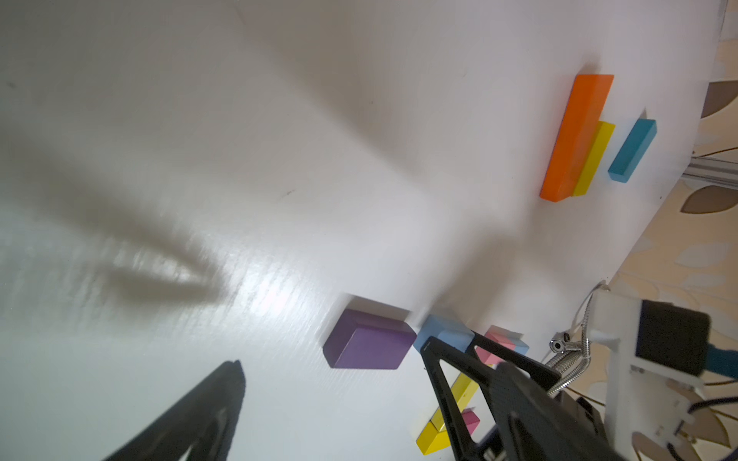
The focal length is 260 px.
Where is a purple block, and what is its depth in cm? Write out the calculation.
Position in the image: (370, 341)
Endpoints: (363, 368), (375, 315)
Size in pixels = √((375 − 363)² + (368 − 315)²) = 54 px
Real size ≈ 3.1 cm
Depth = focal length × real size / size in pixels = 260 × 3.1 / 54 = 14.9 cm
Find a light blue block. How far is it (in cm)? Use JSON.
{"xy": [642, 135], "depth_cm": 27.8}
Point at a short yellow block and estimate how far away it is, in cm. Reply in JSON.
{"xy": [605, 128], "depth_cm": 21.7}
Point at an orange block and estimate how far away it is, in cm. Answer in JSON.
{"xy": [590, 88], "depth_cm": 18.3}
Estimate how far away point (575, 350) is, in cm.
48.8
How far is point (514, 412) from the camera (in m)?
0.08
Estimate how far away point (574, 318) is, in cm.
49.2
